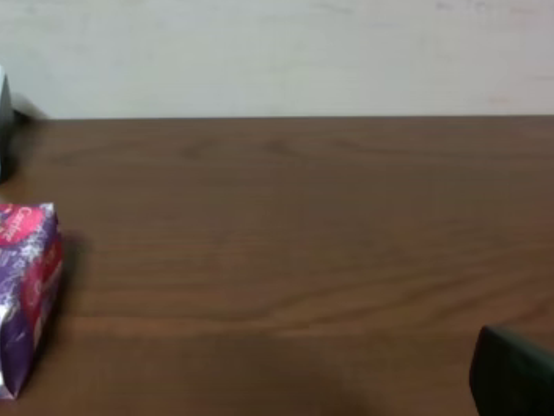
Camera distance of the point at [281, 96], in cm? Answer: The point at [281, 96] sits about 61 cm away.
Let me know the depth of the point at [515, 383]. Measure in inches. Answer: It's 4 in away.
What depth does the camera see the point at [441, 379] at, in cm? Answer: Depth: 31 cm.
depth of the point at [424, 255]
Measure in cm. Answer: I'd say 41 cm.
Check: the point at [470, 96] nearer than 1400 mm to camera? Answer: Yes.
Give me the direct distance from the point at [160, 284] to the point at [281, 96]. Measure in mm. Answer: Best guess: 330 mm.
